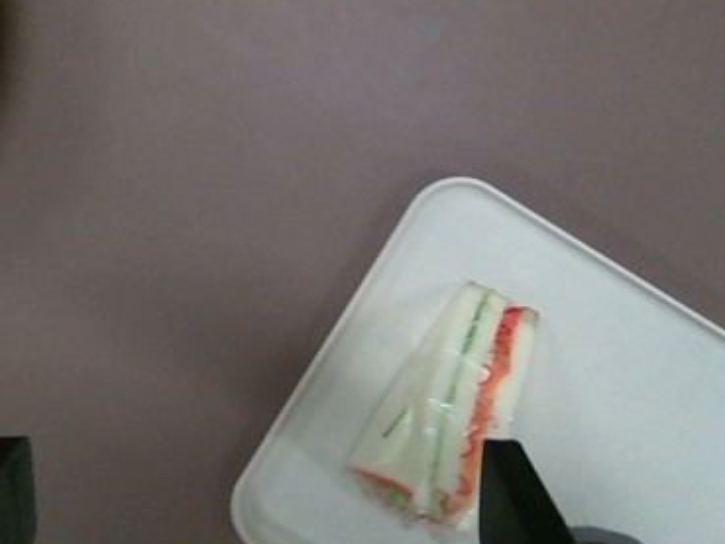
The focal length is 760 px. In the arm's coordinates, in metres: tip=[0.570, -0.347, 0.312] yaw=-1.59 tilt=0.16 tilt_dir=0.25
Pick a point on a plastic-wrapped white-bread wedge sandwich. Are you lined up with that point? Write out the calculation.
Plastic-wrapped white-bread wedge sandwich: pixel (452, 399)
Spot straight below the gripper: (320, 286)
Offset right in the image ≈ 0.071 m
Offset up in the image ≈ -0.052 m
Image right, in the arm's axes = (cos(yaw), sin(yaw)) = (cos(-1.59), sin(-1.59)) = (-0.019, -1.000)
Image up, in the arm's axes = (-sin(yaw), cos(yaw)) = (1.000, -0.019)
Move = offset right × image right + offset up × image up = 0.071 × (-0.019, -1.000) + (-0.052) × (1.000, -0.019) = (-0.053, -0.070) m
Target = tip + move = (0.570, -0.347) + (-0.053, -0.070) = (0.517, -0.417) m
Length of the move = √((-0.053)² + (-0.070)²) = 0.088 m
Lined up (within 0.02 m)? 0.088 ≥ 0.02, so no
